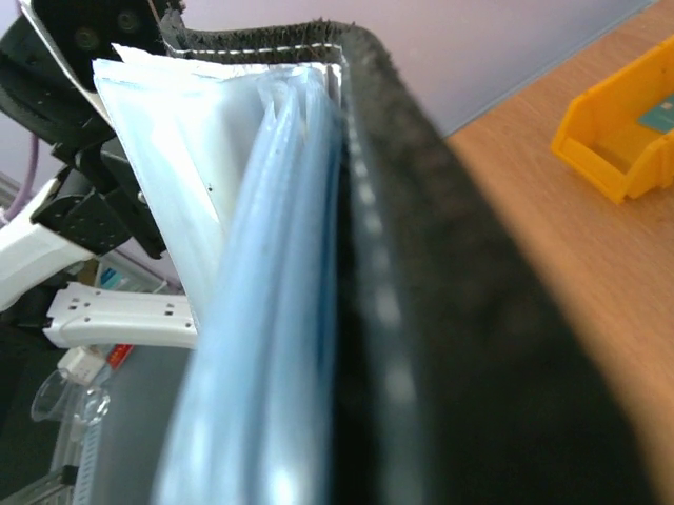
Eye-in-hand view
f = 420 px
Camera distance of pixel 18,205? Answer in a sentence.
Looking through the camera, pixel 18,205 is about 34.0 cm away.
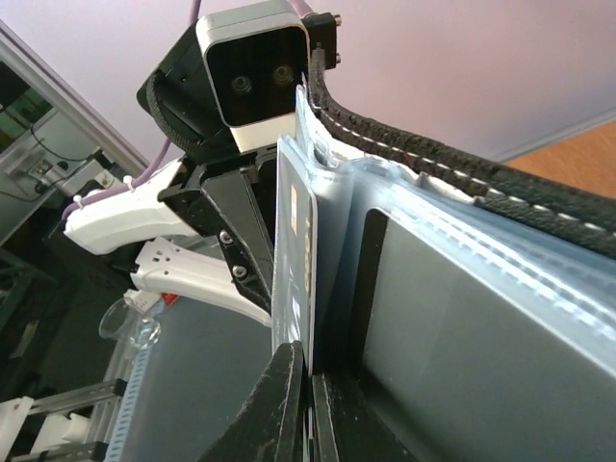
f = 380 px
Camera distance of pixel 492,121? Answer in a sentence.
Looking through the camera, pixel 492,121 is about 66.0 cm away.
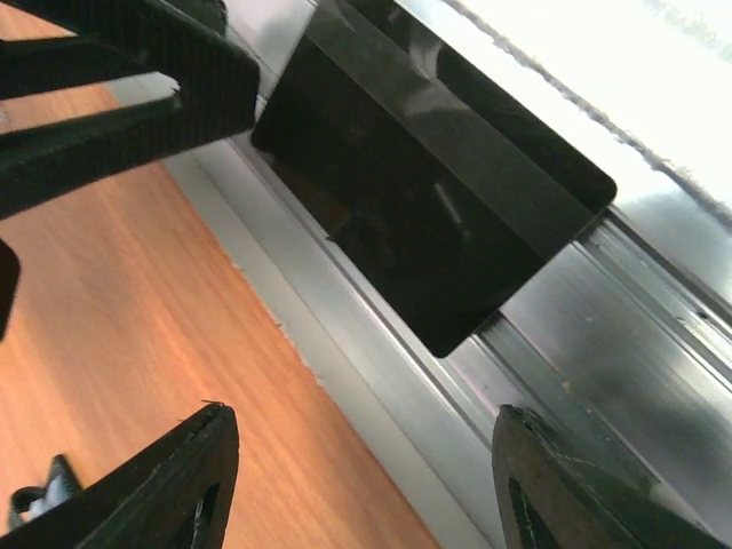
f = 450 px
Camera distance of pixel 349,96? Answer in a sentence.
Looking through the camera, pixel 349,96 is about 11.3 cm away.
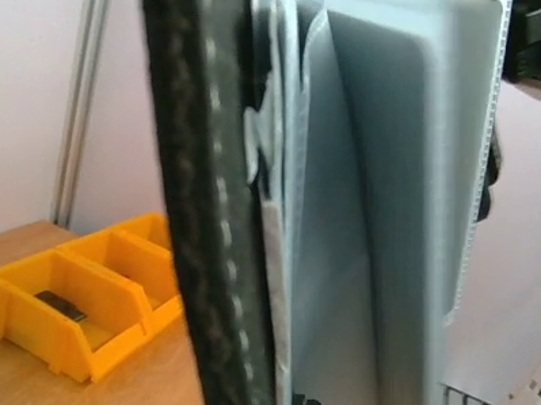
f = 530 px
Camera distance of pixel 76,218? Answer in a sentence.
Looking through the camera, pixel 76,218 is about 99.2 cm away.
